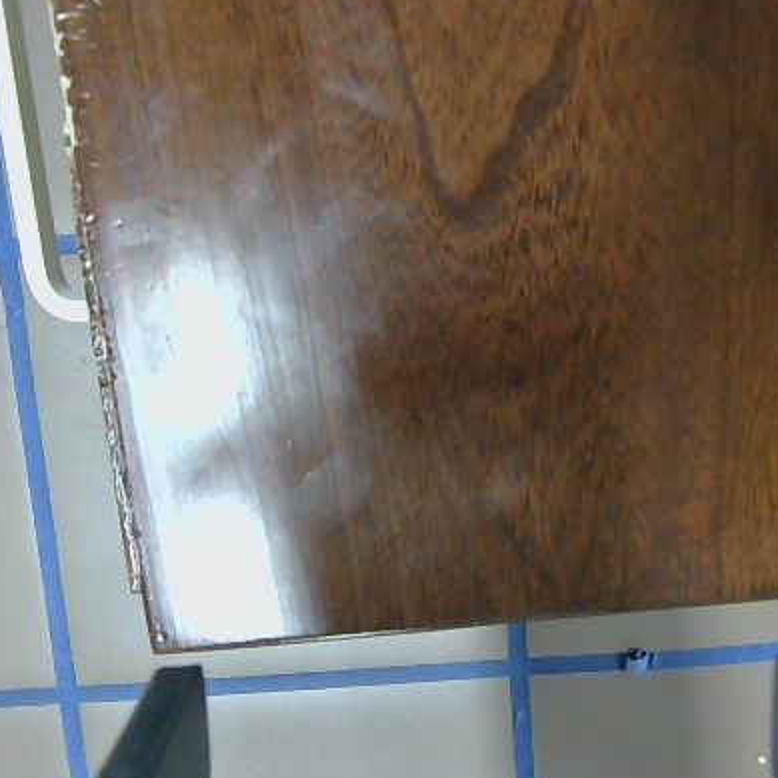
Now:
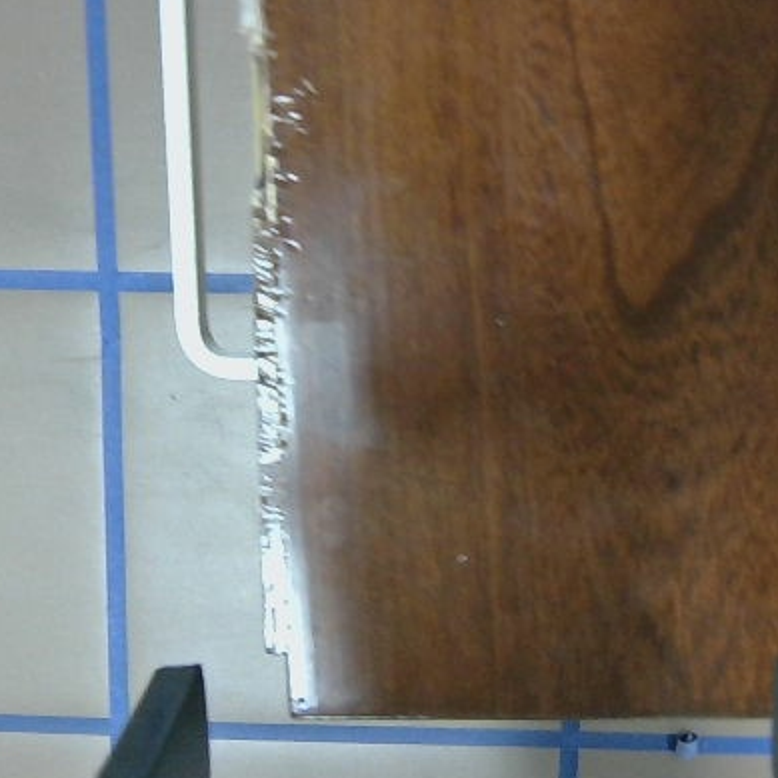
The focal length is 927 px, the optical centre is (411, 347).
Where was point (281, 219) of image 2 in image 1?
[81, 141]
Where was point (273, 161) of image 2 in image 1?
[66, 81]
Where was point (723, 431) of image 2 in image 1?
[562, 319]
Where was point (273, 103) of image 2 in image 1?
[59, 20]
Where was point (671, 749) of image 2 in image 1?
[620, 667]
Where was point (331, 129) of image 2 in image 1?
[122, 41]
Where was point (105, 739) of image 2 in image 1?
[55, 707]
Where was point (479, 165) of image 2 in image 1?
[279, 63]
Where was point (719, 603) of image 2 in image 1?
[578, 497]
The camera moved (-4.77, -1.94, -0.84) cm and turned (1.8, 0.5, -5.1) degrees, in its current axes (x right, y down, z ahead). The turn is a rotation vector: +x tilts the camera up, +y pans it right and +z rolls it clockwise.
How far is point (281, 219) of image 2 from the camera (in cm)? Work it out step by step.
Match in image 1: (81, 141)
Lens distortion: small
With the camera's turn undone = (81, 141) rotated by (-1.8, -0.5, 5.1) degrees = (92, 142)
Disparity in x = 92 - 281 = -189 px
Pixels from centre = 92 - 411 = -319 px
Depth = (focal length × move right - pixels from centre × move ahead) / disparity = (927 × (-4.77) - (-319) × (-0.84)) / (-189) = (-4421.79 - 267.96) / (-189) = -4689.75 / (-189) = 24.8 cm
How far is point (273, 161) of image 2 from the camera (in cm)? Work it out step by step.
Match in image 1: (66, 81)
Lens distortion: small
With the camera's turn undone = (66, 81) rotated by (-1.8, -0.5, 5.1) degrees = (84, 82)
Disparity in x = 84 - 273 = -189 px
Pixels from centre = 84 - 411 = -327 px
Depth = (focal length × move right - pixels from centre × move ahead) / disparity = (927 × (-4.77) - (-327) × (-0.84)) / (-189) = (-4421.79 - 274.68) / (-189) = -4696.47 / (-189) = 24.8 cm
